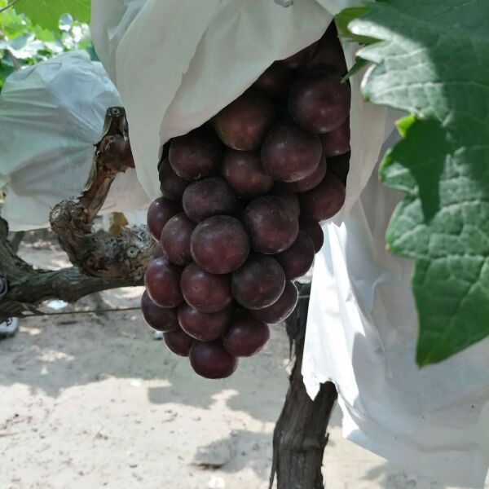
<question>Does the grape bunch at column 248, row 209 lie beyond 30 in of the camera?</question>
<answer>no</answer>
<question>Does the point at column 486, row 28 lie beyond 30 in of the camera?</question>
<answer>no</answer>
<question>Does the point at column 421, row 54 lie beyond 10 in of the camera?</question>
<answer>yes</answer>
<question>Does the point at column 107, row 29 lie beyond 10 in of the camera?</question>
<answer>yes</answer>
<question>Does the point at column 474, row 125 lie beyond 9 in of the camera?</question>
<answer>yes</answer>
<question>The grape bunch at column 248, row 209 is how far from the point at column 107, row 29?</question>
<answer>13.3 cm</answer>
